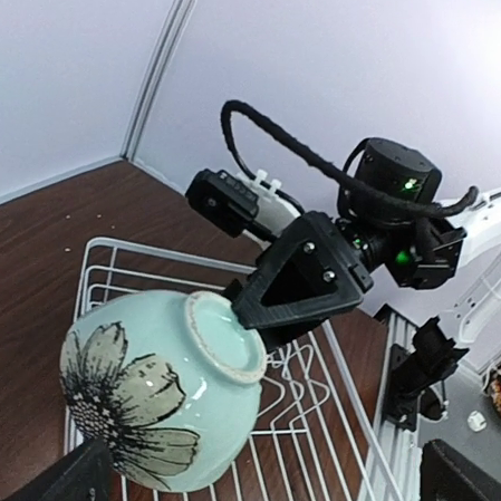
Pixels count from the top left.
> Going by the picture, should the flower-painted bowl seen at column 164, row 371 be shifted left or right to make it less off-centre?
right
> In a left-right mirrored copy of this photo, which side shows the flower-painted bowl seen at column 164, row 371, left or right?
right
